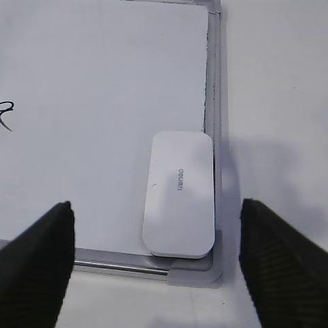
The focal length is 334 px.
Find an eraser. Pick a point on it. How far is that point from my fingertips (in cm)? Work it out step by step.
Where the fingertips would meet: pixel (156, 221), depth ≈ 12.1 cm
Eraser: pixel (180, 194), depth ≈ 30.3 cm
Ahead = object depth - fingertip depth = 30.3 - 12.1 = 18.2 cm
Right of the fingertips ≈ 2.0 cm
Down from the fingertips ≈ 1.4 cm
Distance = sqrt(ahead^2 + right^2 + down^2) = sqrt(18.2^2 + 2.0^2 + 1.4^2) = 18.4 cm
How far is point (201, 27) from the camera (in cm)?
50.6
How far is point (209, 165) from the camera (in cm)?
32.3
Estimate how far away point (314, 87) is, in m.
0.444
